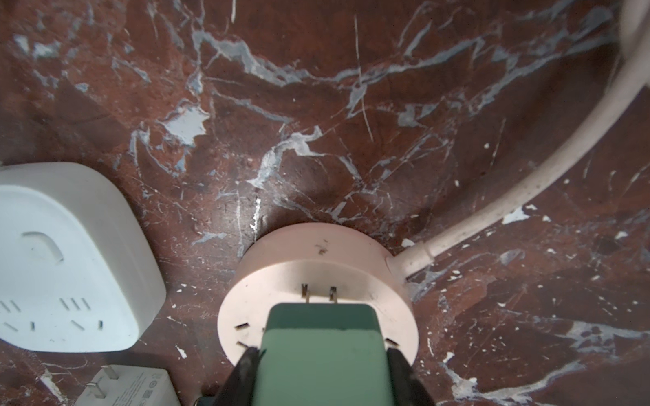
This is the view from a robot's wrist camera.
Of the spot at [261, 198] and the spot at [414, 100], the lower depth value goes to the spot at [414, 100].
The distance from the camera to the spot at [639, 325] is 15.8 cm.
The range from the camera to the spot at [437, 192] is 13.0 cm.
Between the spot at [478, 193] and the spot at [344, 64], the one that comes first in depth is the spot at [344, 64].
